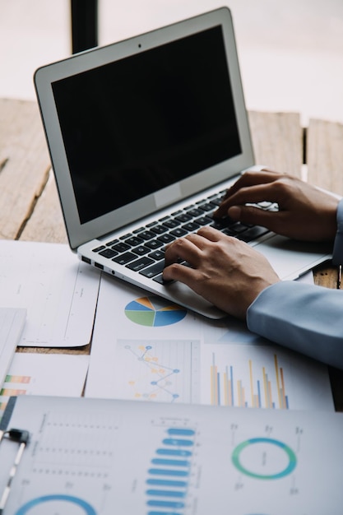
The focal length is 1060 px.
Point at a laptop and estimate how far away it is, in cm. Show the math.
Location: (153, 150)
Edges: (128, 39), (192, 308)
Span in pixels = √((192 − 128)² + (308 − 39)²) = 277 px
Real span ≈ 31.2 cm
Depth = focal length × real span / span in pixels = 1060 × 31.2 / 277 = 119.4 cm
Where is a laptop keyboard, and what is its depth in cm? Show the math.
Location: (170, 229)
Edges: (93, 251), (274, 203)
Span in pixels = √((274 − 93)² + (251 − 203)²) = 187 px
Real span ≈ 20.6 cm
Depth = focal length × real span / span in pixels = 1060 × 20.6 / 187 = 116.8 cm
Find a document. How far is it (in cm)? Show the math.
Location: (194, 357)
Edges: (93, 335), (330, 392)
Span in pixels = √((330 − 93)² + (392 − 335)²) = 244 px
Real span ≈ 22.9 cm
Depth = focal length × real span / span in pixels = 1060 × 22.9 / 244 = 99.5 cm
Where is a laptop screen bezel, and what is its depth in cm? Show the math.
Location: (120, 53)
Edges: (62, 211), (230, 14)
Span in pixels = √((230 − 62)² + (211 − 14)²) = 259 px
Real span ≈ 28.8 cm
Depth = focal length × real span / span in pixels = 1060 × 28.8 / 259 = 117.9 cm
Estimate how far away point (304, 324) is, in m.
1.00
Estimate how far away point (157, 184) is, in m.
1.23
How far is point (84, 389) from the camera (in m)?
0.96
